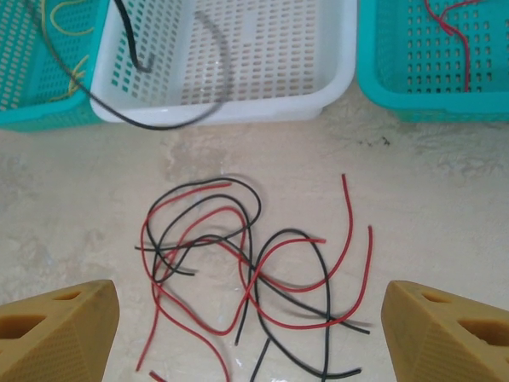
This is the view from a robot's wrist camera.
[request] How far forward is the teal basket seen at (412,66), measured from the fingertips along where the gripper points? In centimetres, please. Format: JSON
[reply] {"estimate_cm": 30.5}
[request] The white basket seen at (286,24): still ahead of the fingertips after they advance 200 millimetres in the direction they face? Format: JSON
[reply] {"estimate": true}
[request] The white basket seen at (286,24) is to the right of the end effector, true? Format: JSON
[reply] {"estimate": true}
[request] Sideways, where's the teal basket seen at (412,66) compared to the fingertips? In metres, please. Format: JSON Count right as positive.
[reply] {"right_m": 0.172}
